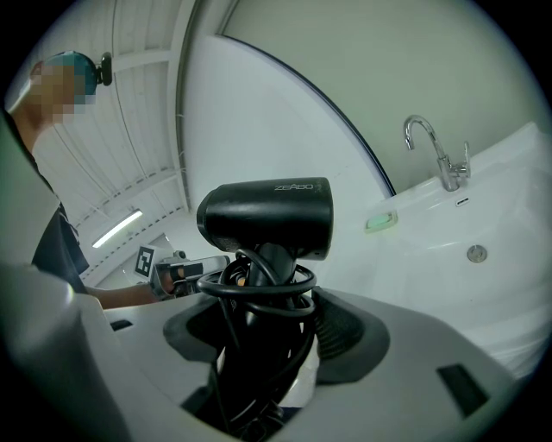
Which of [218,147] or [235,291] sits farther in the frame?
[218,147]

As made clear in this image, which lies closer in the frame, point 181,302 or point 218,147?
point 181,302

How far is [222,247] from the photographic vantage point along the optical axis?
123 mm

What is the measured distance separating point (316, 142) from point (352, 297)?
596mm

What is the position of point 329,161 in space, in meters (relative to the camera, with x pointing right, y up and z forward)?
(0.232, 0.257, 0.513)

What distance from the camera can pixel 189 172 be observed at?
1.866m

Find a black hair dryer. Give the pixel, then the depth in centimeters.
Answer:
(266, 217), 10.2 centimeters

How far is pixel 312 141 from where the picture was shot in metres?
0.509

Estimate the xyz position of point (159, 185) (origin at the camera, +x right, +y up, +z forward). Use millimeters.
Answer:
(-2051, 631, 1783)

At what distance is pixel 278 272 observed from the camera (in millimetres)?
94

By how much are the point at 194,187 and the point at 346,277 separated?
8.320 ft

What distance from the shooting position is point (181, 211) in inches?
125.36

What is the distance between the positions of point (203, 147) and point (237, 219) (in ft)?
4.898

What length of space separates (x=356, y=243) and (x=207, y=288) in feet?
1.703

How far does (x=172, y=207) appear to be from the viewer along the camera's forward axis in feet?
9.538

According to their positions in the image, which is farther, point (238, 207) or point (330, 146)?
point (330, 146)

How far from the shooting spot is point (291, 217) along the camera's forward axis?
0.098 m

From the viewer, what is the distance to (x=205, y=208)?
0.115 meters
